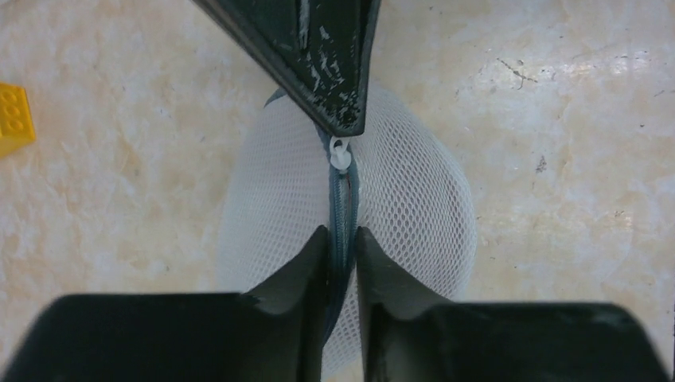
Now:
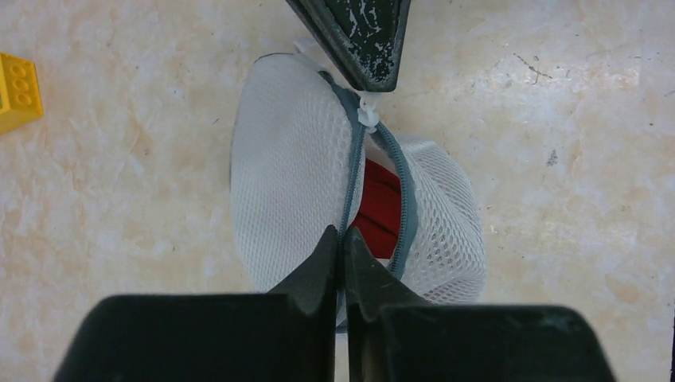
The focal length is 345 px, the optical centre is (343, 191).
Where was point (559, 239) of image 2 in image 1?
[551, 248]
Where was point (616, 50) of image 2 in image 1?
[602, 50]
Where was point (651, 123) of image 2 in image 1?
[642, 125]
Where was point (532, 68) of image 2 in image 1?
[516, 73]
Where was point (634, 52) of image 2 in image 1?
[621, 51]
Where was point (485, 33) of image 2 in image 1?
[467, 38]
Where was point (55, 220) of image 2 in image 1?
[52, 243]
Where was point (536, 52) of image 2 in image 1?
[520, 56]
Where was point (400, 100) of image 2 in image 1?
[385, 110]
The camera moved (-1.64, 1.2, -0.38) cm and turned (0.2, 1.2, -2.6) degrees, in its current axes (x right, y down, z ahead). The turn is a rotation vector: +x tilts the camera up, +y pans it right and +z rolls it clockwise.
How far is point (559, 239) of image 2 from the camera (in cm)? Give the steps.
In image 1: (551, 248)
Lens distortion: small
With the camera's turn undone = (551, 248) rotated by (-0.2, -1.2, 2.6) degrees = (539, 258)
Disparity in x = 539 − 559 = -20 px
Pixels from centre = 539 − 343 = 196 px
Depth = (focal length × move right − pixels from centre × move ahead) ÷ disparity = (345 × (-1.64) − 196 × (-0.38)) ÷ (-20) = (-565.8 − (-74.48)) ÷ (-20) = -491.32 ÷ (-20) = 24.6 cm
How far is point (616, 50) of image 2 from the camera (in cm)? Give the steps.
In image 1: (602, 50)
Lens distortion: small
With the camera's turn undone = (602, 50) rotated by (-0.2, -1.2, 2.6) degrees = (596, 65)
Disparity in x = 596 − 616 = -20 px
Pixels from centre = 596 − 343 = 253 px
Depth = (focal length × move right − pixels from centre × move ahead) ÷ disparity = (345 × (-1.64) − 253 × (-0.38)) ÷ (-20) = (-565.8 − (-96.14)) ÷ (-20) = -469.66 ÷ (-20) = 23.5 cm
